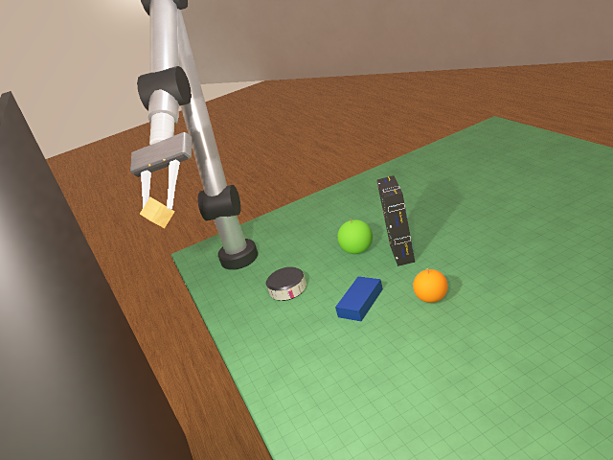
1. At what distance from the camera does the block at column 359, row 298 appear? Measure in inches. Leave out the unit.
43.3
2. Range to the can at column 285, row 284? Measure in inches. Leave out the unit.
46.9
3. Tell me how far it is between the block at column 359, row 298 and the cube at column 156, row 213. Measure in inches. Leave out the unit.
16.6
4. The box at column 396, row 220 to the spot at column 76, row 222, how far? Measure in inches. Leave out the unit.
30.6
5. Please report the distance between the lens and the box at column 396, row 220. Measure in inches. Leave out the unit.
45.5
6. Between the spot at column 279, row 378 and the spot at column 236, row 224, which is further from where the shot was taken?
spot at column 236, row 224
